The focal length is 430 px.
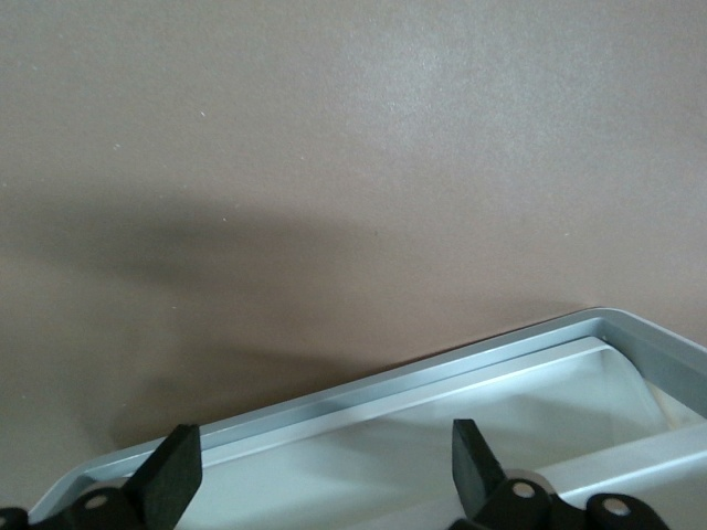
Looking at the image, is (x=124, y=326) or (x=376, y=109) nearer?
(x=376, y=109)

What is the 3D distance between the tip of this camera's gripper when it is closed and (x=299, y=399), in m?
0.048

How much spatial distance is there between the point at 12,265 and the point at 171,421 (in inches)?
4.10

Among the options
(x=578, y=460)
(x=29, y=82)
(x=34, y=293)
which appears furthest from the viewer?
(x=34, y=293)

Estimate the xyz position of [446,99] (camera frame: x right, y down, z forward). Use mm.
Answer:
(39, -73, 184)

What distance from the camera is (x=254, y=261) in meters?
0.199

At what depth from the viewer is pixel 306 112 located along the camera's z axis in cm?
18.3

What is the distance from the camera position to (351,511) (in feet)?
0.654

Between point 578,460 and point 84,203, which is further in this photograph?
point 84,203

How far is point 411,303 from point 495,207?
6.0cm

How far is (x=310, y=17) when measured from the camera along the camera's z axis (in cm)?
17.3

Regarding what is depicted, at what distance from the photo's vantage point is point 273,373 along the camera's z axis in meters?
0.214

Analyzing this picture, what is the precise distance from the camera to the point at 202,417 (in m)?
0.219

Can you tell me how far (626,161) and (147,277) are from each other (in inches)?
8.95

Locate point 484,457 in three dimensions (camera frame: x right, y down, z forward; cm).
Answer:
(3.6, 5.4, 12.2)

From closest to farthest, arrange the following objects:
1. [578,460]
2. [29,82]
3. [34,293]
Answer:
[578,460] < [29,82] < [34,293]

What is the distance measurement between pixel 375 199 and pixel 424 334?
71 mm

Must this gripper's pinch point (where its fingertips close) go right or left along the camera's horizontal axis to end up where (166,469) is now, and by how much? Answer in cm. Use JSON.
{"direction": "left", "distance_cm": 4.5}

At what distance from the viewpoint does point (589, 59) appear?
18.2cm

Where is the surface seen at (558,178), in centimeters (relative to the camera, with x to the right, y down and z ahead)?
(9.2, -4.2, 19.5)

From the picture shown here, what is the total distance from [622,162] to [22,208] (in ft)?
0.886

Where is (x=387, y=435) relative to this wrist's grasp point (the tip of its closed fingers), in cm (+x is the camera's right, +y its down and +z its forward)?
(2.4, 1.5, 3.5)

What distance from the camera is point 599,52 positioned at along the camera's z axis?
0.595 ft

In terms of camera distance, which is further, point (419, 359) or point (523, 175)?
point (419, 359)

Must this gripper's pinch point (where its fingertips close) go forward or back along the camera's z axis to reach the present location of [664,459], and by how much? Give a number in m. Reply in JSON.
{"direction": "back", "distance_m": 0.038}

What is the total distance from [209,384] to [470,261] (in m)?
0.142

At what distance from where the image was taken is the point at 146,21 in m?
0.171
